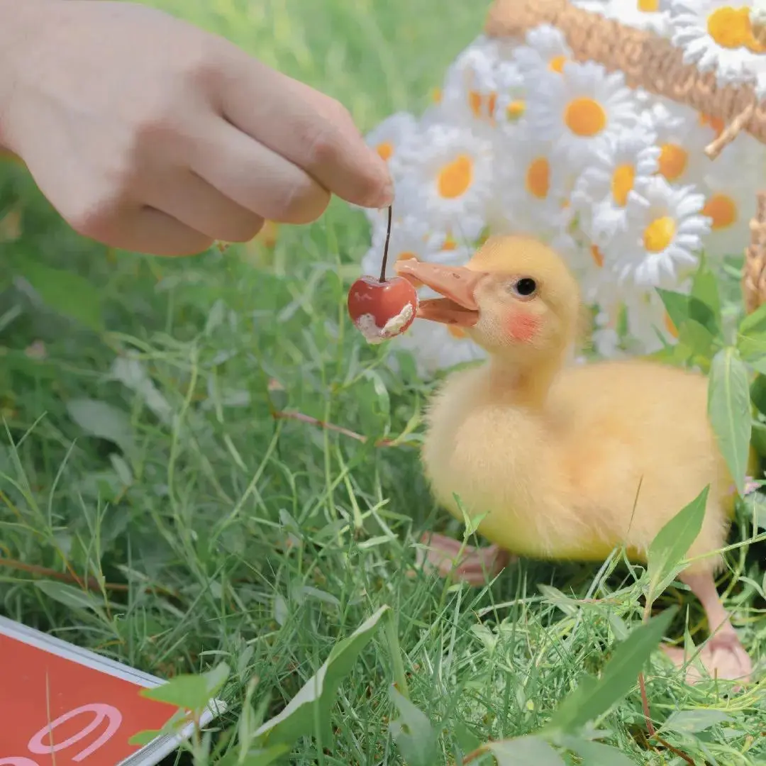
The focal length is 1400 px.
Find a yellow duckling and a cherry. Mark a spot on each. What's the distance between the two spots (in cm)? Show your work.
Yellow duckling: pixel (565, 435), depth: about 46.1 cm
Cherry: pixel (383, 302), depth: about 42.1 cm
Difference in the image plane: about 7.3 cm
Depth difference = 46.1 - 42.1 = 4.0 cm
Distance = sqrt(difference in the image plane^2 + depth difference^2) = sqrt(7.3^2 + 4.0^2) = 8.3 cm
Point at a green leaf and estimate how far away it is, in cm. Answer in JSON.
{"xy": [730, 411], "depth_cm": 44.3}
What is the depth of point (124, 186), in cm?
40.6
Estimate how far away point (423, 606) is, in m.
0.442
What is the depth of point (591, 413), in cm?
46.8
